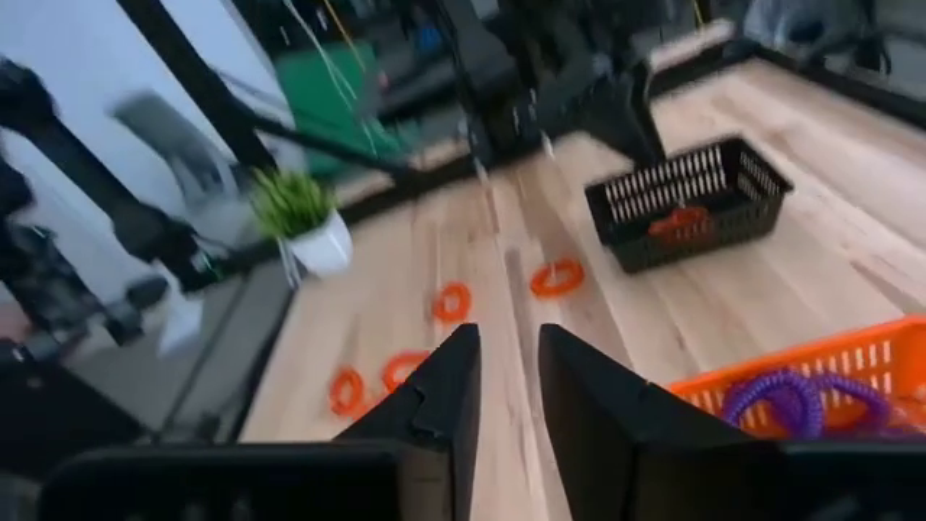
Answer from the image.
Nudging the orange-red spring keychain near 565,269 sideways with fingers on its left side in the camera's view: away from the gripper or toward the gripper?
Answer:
Away from the gripper.
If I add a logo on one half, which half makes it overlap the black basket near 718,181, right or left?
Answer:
Right.
